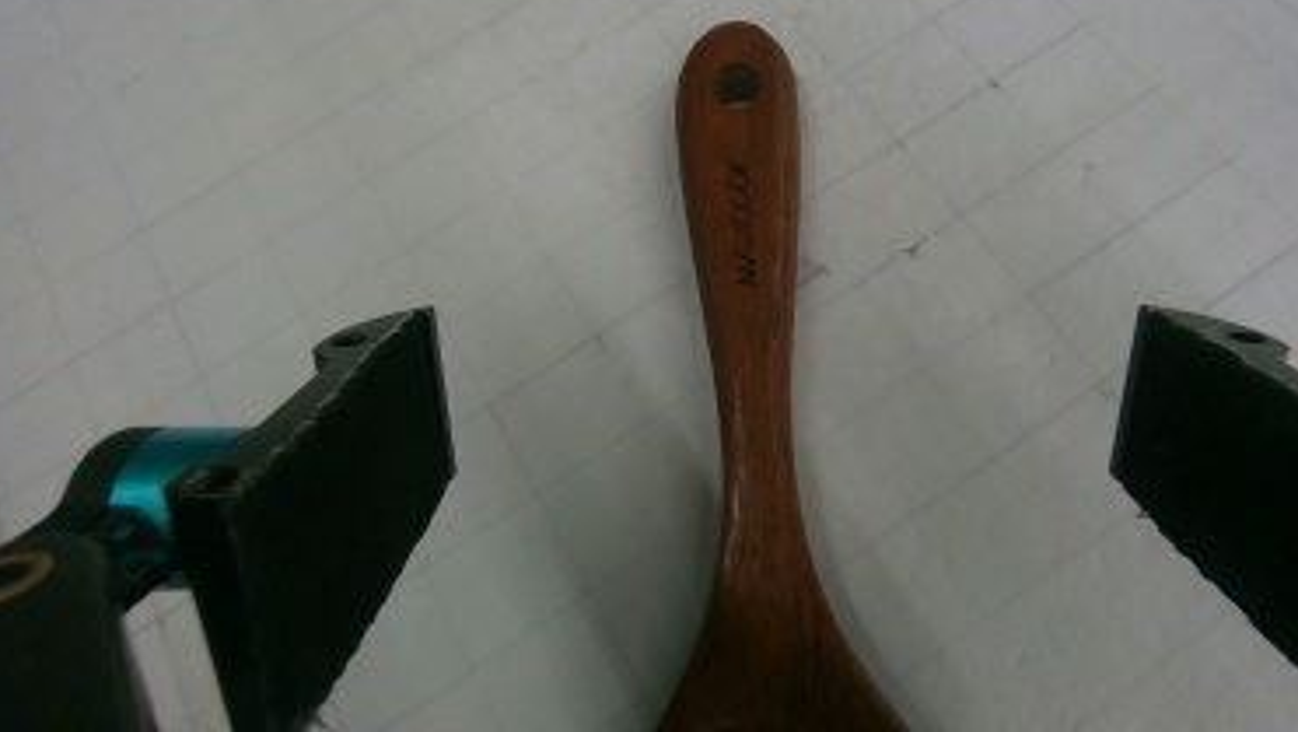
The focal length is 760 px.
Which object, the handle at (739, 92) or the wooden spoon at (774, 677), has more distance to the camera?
The handle.

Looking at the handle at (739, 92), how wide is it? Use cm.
About 1.7 centimetres.

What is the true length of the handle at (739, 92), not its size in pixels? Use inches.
About 3.7 inches.

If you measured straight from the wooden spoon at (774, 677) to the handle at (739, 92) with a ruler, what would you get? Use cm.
About 10.3 centimetres.

